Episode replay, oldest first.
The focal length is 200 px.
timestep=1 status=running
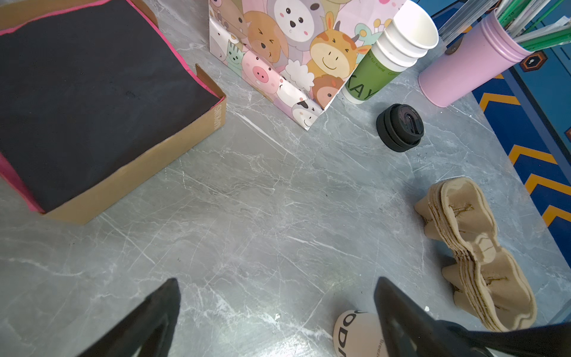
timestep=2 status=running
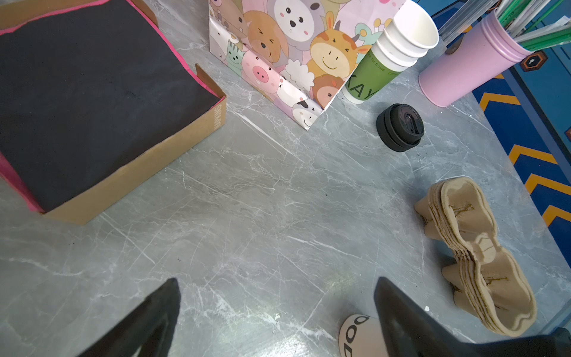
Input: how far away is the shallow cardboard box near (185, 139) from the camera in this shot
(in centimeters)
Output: approx. 24.5 cm
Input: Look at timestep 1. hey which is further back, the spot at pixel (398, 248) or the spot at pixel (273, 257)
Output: the spot at pixel (398, 248)
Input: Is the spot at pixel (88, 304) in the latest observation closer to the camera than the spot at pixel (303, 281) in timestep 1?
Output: yep
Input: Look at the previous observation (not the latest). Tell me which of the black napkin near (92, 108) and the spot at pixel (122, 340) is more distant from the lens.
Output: the black napkin near (92, 108)
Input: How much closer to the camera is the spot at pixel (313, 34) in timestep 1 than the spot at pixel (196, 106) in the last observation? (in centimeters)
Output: 3.5 cm
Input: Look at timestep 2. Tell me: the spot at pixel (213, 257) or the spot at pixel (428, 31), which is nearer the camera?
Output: the spot at pixel (213, 257)
